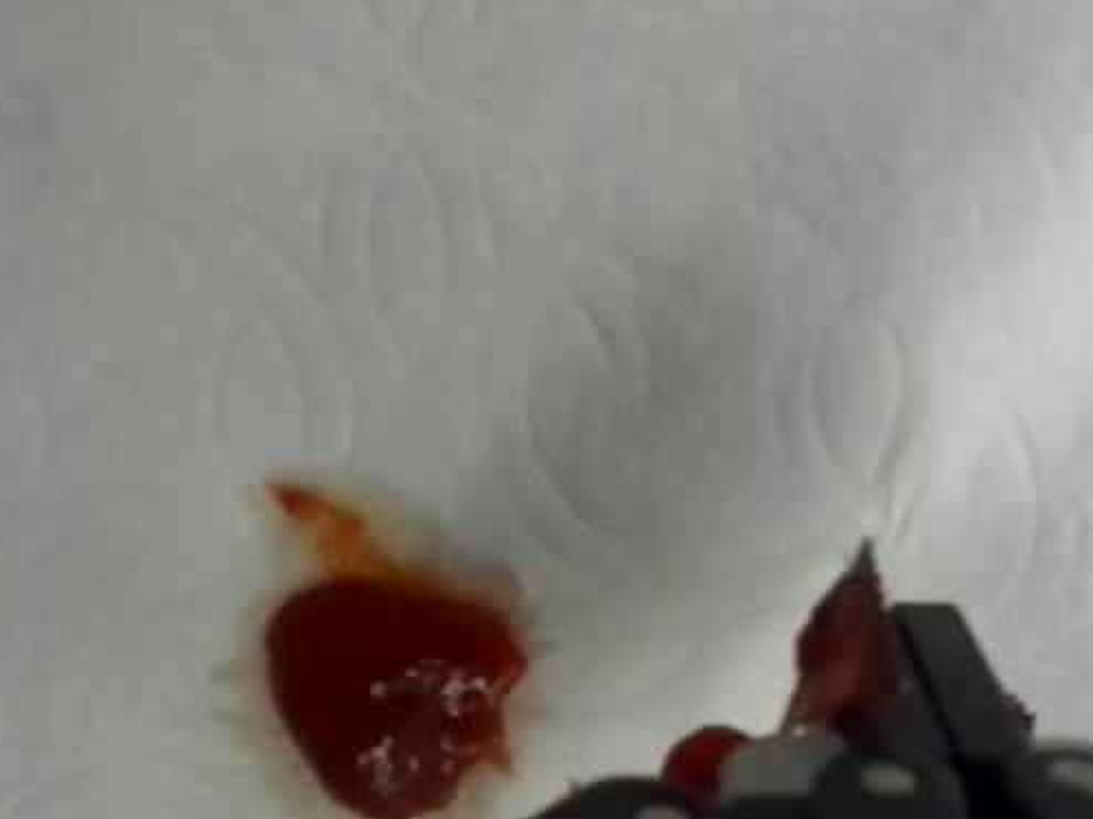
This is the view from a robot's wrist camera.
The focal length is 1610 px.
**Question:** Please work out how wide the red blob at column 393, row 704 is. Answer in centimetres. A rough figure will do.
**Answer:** 4 cm

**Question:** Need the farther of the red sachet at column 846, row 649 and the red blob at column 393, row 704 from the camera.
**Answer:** The red blob

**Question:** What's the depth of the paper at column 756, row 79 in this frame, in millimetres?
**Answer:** 190 mm

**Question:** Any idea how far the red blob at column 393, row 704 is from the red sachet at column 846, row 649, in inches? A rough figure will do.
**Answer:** 3 in

